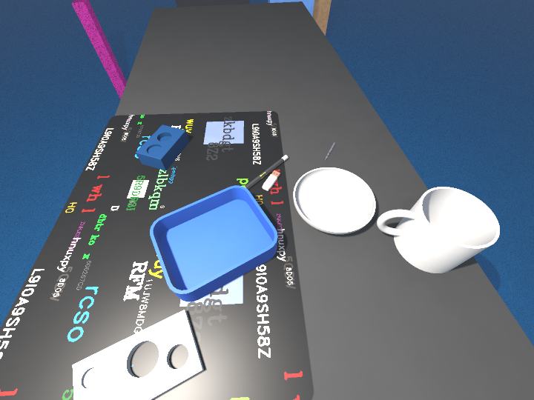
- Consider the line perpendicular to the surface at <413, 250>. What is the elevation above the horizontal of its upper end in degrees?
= 0
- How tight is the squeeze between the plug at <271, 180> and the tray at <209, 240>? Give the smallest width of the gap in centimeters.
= 3.5
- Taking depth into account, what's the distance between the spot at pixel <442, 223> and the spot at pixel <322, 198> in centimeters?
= 17.3
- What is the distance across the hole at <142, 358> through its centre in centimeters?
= 3.3
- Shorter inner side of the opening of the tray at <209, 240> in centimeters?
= 10.8
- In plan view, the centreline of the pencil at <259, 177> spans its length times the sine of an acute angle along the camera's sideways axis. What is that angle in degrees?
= 43
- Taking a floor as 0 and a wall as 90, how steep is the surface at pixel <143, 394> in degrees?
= 0
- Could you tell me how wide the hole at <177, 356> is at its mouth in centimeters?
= 2.3
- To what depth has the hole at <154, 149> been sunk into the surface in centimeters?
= 0.4
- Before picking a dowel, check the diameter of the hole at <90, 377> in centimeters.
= 1.7
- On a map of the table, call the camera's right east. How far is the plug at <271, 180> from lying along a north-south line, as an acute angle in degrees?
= 29
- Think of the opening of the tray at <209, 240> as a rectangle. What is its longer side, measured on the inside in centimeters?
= 13.7
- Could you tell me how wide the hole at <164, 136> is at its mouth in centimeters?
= 2.5
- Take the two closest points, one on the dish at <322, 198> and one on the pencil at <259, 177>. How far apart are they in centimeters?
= 5.5
